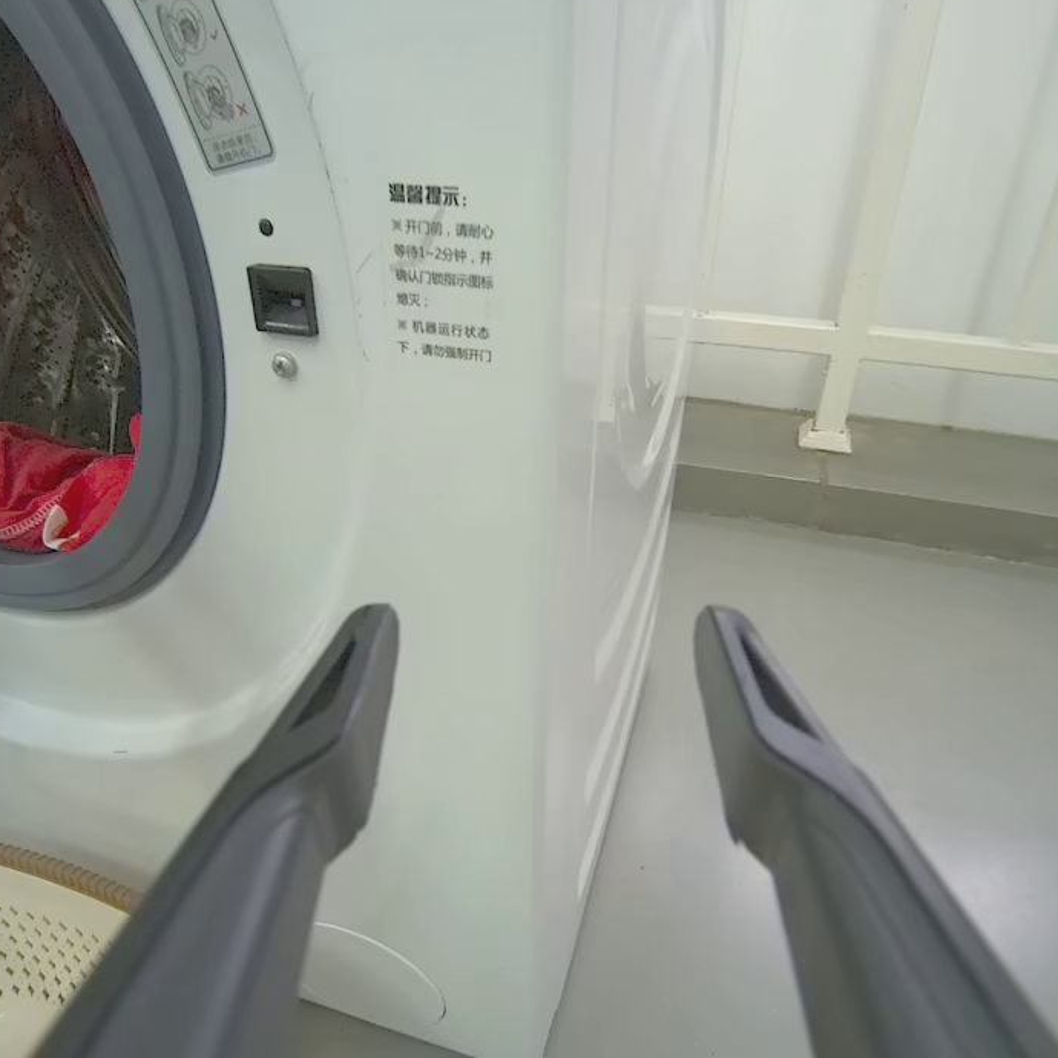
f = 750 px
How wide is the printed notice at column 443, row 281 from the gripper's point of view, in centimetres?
3.3
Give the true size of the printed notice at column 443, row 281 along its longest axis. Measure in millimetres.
48
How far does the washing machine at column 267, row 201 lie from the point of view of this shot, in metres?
0.233
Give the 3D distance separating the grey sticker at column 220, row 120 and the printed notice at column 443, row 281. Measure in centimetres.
9.1
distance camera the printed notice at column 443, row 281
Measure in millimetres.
210
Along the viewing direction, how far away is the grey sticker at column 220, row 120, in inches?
8.9
